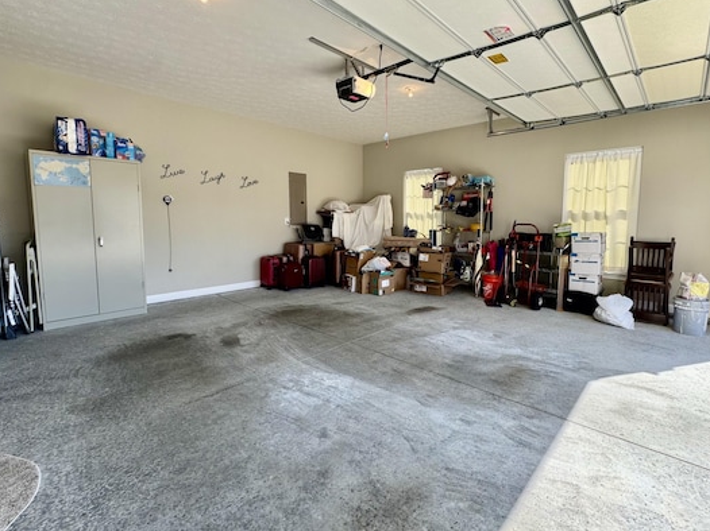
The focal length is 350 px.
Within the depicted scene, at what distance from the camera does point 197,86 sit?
16.5ft

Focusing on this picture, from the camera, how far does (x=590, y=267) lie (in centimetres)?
471

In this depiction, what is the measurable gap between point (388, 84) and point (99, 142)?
12.1 feet

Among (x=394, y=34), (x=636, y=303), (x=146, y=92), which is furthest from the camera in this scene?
(x=146, y=92)

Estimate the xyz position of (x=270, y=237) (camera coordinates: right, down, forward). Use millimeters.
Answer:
(-1620, -568, 7091)

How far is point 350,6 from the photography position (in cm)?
248

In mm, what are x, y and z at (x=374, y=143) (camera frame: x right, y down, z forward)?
(505, -2903, 8147)

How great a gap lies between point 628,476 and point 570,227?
4092mm

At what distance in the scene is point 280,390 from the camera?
283 cm

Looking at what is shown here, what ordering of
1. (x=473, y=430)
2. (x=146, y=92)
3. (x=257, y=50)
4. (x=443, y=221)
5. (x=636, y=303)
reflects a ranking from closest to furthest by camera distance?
1. (x=473, y=430)
2. (x=257, y=50)
3. (x=636, y=303)
4. (x=146, y=92)
5. (x=443, y=221)

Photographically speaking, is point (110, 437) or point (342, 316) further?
point (342, 316)

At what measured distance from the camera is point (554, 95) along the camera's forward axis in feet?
13.1

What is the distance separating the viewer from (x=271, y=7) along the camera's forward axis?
3.00 metres

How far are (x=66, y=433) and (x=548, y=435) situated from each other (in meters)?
2.97

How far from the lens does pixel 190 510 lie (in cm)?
171

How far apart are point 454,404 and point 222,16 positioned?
384 centimetres

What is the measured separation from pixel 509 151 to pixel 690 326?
3.66m

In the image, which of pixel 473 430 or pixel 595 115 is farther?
pixel 595 115

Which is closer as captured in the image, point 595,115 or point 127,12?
point 127,12

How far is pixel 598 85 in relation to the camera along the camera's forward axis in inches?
143

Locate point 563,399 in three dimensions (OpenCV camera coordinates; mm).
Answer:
(1555, 989, 2512)

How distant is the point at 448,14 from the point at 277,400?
313 centimetres

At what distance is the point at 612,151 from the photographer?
15.8ft
